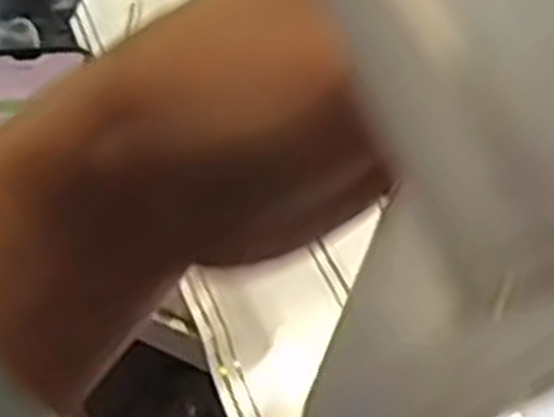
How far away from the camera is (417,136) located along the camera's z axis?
0.166 m

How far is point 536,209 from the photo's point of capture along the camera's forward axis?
0.164 metres

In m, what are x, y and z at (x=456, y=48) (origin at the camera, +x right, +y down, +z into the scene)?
(0.028, -0.024, 0.160)

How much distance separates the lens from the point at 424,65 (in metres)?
0.162

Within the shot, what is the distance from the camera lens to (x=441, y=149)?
16.5 centimetres

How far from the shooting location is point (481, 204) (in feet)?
0.544

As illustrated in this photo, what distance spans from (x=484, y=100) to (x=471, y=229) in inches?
0.83

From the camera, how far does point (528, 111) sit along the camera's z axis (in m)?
0.160

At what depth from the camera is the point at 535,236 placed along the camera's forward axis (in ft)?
0.542

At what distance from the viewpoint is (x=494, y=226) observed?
16.6 centimetres

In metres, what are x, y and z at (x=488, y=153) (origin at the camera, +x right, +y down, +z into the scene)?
(0.034, -0.009, 0.164)

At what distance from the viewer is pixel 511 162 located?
0.535ft

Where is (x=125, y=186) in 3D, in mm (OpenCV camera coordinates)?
(-29, -4, 200)
